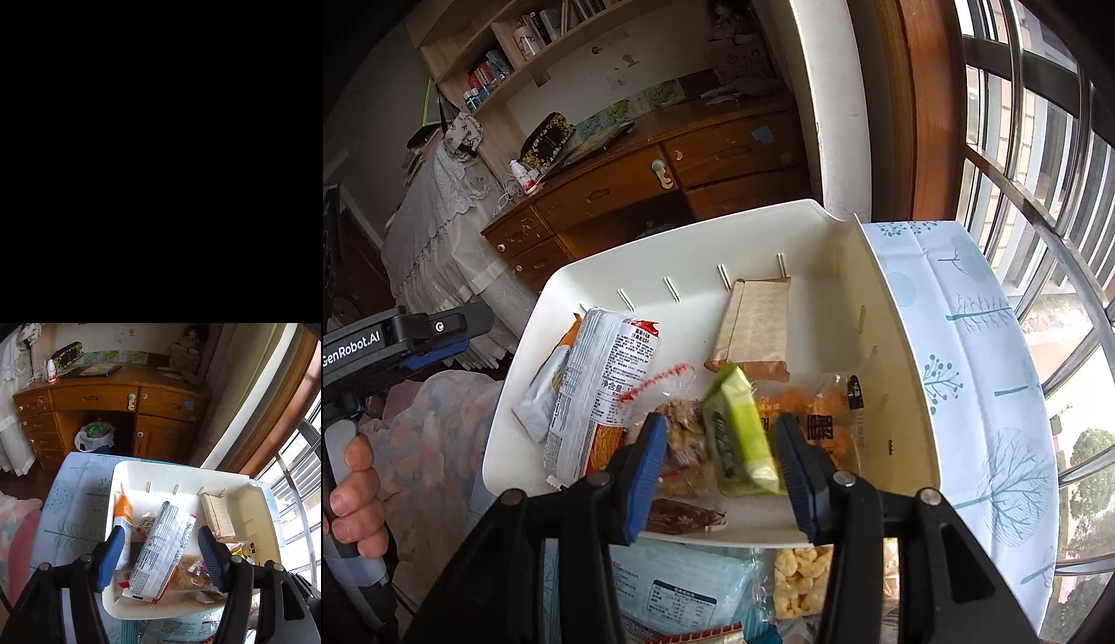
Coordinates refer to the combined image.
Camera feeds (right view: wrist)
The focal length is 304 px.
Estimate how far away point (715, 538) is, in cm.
12.2
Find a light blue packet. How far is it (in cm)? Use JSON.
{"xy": [679, 590], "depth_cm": 14.5}
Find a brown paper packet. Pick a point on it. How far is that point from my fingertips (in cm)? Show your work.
Where the fingertips would meet: pixel (722, 425), depth ≈ 12.9 cm
Brown paper packet: pixel (759, 322), depth ≈ 24.5 cm
Forward = object depth − fingertip depth = 24.5 − 12.9 = 11.6 cm
Right of the fingertips ≈ 3.1 cm
Down from the fingertips ≈ -5.2 cm
Distance = √(forward² + right² + down²) = √(11.6² + 3.1² + (-5.2)²) = 13.1 cm
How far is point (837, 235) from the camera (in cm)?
24.4
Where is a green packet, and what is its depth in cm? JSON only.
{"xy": [745, 436], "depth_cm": 11.0}
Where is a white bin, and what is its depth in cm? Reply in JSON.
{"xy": [669, 239], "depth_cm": 26.6}
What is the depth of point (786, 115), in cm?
53.6
